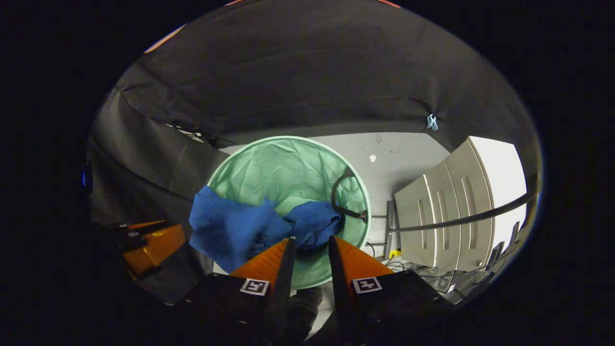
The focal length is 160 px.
(1) Along the viewing direction, how far away is the round green laundry hamper at 268,163, in cm?
Solution: 48.8 cm
(2) Give me the depth of the spot at pixel 229,104. Use cm.
Solution: 66.7 cm
(3) Does the pale grey floor at 409,159 or the spot at pixel 344,269 sit farther from the camera?
Solution: the pale grey floor at 409,159
(4) So which is further, the spot at pixel 358,93 or the spot at pixel 291,169?
Solution: the spot at pixel 358,93
